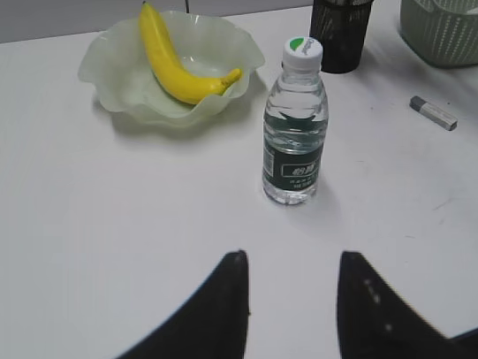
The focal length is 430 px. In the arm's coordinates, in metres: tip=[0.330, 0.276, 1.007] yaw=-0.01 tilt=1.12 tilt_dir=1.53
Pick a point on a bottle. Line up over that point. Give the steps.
Bottle: at (295, 133)
Where the gripper would land: below the image
Gap right in the image ≈ 0.018 m
Gap up in the image ≈ 0.219 m
Image right, in the arm's axes = (cos(yaw), sin(yaw)) = (cos(-0.01), sin(-0.01)) = (1.000, -0.010)
Image up, in the arm's axes = (-sin(yaw), cos(yaw)) = (0.010, 1.000)
Move = gap right * image right + gap up * image up = 0.018 * (1.000, -0.010) + 0.219 * (0.010, 1.000) = (0.020, 0.219) m
New position = tip + move = (0.330, 0.276) + (0.020, 0.219) = (0.350, 0.495) m
Length of the move = sqrt(0.020^2 + 0.219^2) = 0.220 m
Lined up before the move (within 0.02 m)? 0.220 >= 0.02, so no
